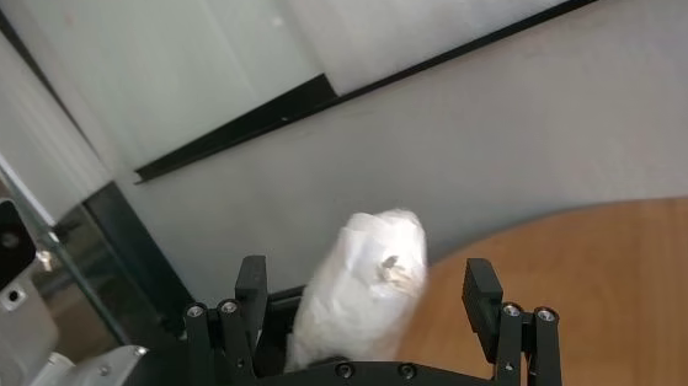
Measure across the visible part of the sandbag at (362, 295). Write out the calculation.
Real size ~ 6.7 cm
Edges: (335, 356), (401, 209)
Size in pixels = sqrt((401 - 335)**2 + (356 - 209)**2) = 161 px
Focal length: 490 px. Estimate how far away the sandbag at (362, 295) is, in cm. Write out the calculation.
Distance from the camera = focal length * real size / size in pixels = 490 * 6.7 / 161 = 20.4 cm
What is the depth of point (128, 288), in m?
2.40
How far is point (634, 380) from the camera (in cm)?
35.7
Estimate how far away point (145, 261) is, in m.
2.39
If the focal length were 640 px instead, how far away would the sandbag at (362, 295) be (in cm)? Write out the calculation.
Distance from the camera = focal length * real size / size in pixels = 640 * 6.7 / 161 = 26.6 cm
